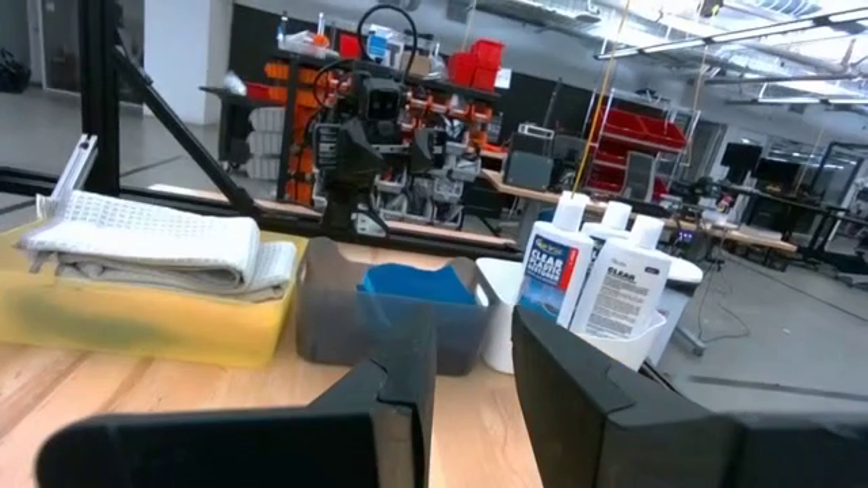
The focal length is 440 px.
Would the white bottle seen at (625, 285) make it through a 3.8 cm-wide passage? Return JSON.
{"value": false}

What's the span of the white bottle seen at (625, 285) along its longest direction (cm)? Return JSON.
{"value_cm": 13.2}

